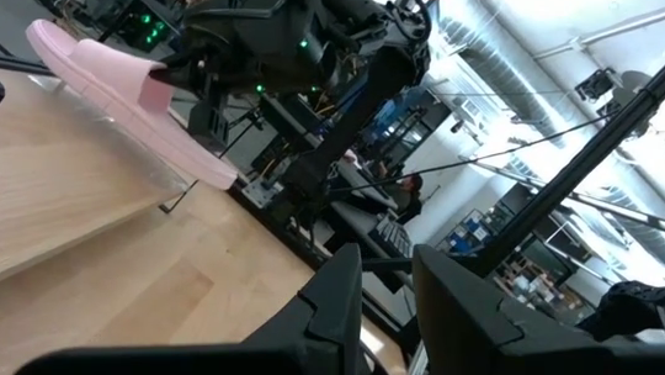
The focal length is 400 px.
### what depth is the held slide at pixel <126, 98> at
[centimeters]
about 43.4 centimeters

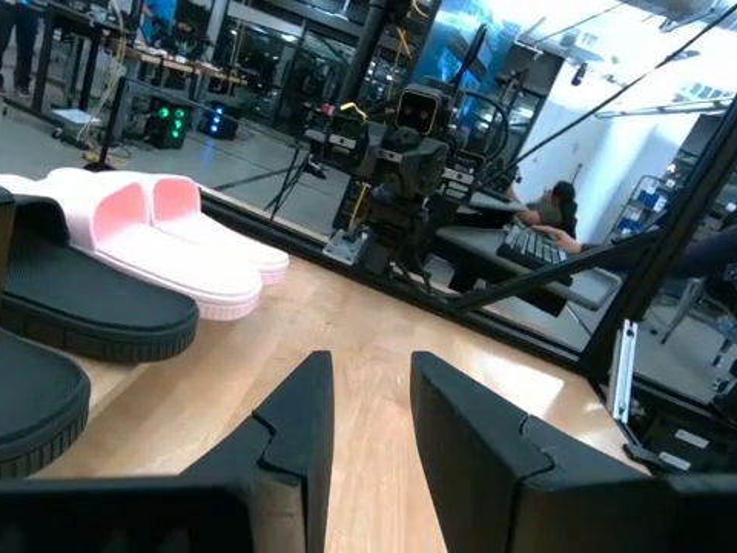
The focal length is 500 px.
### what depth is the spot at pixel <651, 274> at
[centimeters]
about 74.1 centimeters

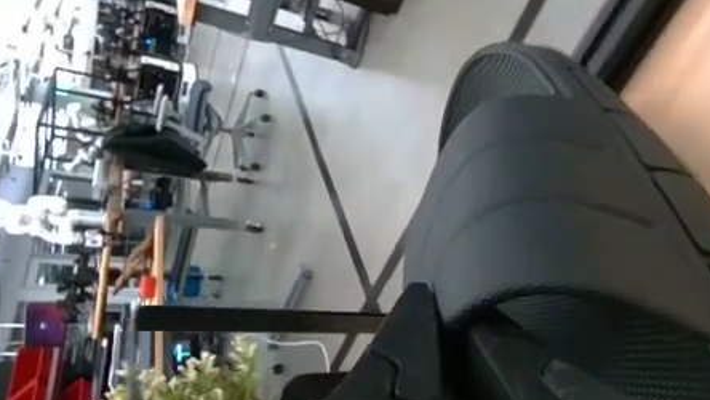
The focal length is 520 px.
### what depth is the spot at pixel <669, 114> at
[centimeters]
about 19.0 centimeters

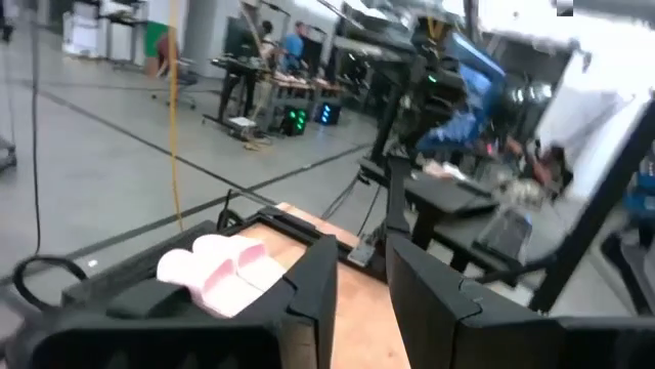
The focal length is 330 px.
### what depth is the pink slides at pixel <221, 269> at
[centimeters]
about 57.2 centimeters

